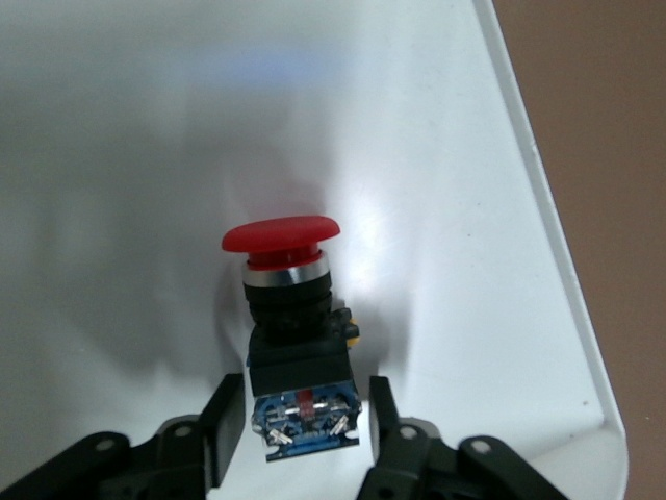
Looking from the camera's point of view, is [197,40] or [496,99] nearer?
[197,40]

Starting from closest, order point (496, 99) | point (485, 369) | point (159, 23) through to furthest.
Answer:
point (159, 23)
point (496, 99)
point (485, 369)

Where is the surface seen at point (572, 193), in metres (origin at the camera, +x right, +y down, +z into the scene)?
(0.123, -0.030, 0.208)

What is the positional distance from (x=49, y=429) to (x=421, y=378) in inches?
6.87

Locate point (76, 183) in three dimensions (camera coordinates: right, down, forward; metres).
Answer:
(-0.107, -0.028, 0.165)

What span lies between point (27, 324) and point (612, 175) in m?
0.288

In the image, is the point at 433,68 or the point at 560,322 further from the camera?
the point at 560,322

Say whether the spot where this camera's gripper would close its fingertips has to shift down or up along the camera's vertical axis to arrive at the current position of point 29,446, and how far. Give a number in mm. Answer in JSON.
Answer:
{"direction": "down", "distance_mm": 28}

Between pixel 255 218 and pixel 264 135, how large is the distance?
0.035 metres

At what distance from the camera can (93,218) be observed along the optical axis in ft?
0.550

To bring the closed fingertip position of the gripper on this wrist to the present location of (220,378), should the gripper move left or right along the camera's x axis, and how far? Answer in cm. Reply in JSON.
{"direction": "left", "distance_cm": 4.2}

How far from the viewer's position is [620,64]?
20.0cm

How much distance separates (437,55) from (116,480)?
187mm

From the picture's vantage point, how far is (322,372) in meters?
0.153

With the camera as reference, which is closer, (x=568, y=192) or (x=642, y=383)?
(x=568, y=192)

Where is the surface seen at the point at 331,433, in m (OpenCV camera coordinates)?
(-0.002, 0.074, 0.164)

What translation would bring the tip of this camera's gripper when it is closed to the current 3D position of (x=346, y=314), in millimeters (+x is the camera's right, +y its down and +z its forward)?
(15, -33, 9)

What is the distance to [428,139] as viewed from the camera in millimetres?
178

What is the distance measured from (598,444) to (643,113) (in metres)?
0.178

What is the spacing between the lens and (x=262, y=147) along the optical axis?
17.0 centimetres

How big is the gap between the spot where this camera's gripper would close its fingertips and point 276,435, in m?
0.019

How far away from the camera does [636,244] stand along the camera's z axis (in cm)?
21.6

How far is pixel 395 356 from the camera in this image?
0.643 feet

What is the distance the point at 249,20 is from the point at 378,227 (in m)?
0.101

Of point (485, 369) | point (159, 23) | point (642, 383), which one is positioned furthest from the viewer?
point (642, 383)

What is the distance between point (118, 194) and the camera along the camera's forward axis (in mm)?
167

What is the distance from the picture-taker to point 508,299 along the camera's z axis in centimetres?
19.9
